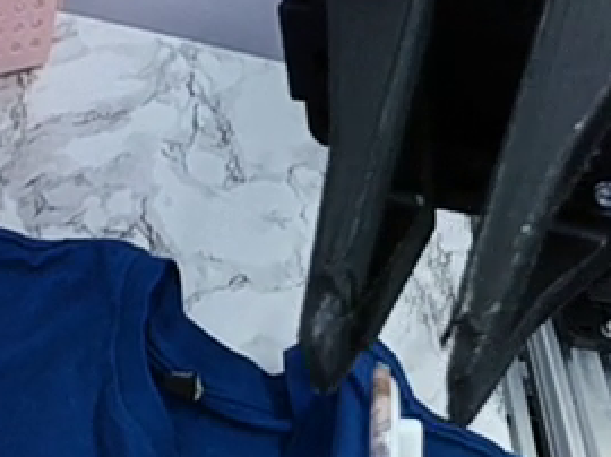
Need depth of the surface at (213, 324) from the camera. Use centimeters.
39.7 centimeters.

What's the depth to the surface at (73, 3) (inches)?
26.2 inches.

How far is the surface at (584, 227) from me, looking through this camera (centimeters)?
14.4 centimeters.

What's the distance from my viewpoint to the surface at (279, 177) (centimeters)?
50.2 centimeters.

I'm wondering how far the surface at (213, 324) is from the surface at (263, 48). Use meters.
0.361 meters.

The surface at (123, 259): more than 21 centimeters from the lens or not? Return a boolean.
True

